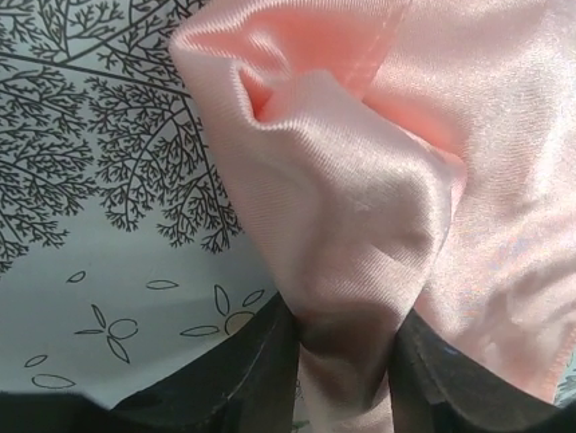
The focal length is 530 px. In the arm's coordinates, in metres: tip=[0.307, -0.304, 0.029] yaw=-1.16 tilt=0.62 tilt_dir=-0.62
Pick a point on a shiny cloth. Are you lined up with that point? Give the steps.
Shiny cloth: pixel (458, 109)
Spot straight below the gripper: (341, 305)
Gap right in the picture ~ 0.041 m
Gap up in the picture ~ 0.047 m
Picture right, in the arm's axes = (cos(yaw), sin(yaw)) = (cos(-1.16), sin(-1.16)) = (0.399, -0.917)
Picture up, in the arm's axes = (-sin(yaw), cos(yaw)) = (0.917, 0.399)
Move = gap right * picture right + gap up * picture up = 0.041 * (0.399, -0.917) + 0.047 * (0.917, 0.399) = (0.059, -0.019) m
New position = tip + move = (0.307, -0.304) + (0.059, -0.019) = (0.366, -0.323) m
Distance to move = sqrt(0.059**2 + (-0.019)**2) = 0.062 m
Lined up (within 0.02 m)? 0.062 >= 0.02, so no
